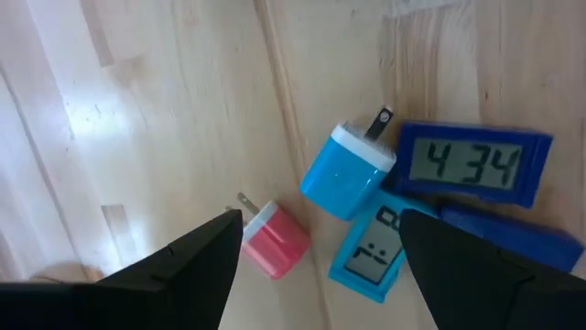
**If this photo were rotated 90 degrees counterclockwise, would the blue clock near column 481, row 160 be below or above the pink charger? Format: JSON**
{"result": "above"}

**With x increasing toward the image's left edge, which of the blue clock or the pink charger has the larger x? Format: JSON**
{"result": "the pink charger"}

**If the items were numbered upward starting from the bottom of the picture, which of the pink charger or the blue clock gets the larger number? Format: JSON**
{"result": "the blue clock"}

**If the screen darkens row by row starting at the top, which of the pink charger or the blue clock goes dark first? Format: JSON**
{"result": "the blue clock"}

